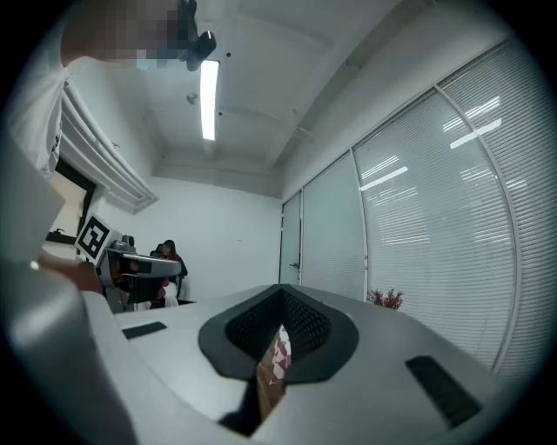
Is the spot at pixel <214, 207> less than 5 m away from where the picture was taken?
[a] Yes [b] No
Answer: [a]
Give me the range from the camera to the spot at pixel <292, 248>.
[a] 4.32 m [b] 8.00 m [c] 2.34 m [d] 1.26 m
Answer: [c]
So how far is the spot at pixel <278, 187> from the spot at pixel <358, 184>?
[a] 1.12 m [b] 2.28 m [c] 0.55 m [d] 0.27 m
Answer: [b]
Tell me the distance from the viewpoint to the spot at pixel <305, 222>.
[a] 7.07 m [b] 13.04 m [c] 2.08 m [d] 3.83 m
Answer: [c]
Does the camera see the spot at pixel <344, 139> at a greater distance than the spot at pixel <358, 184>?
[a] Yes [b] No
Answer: [a]
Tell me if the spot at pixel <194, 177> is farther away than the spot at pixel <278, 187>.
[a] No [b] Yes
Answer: [a]
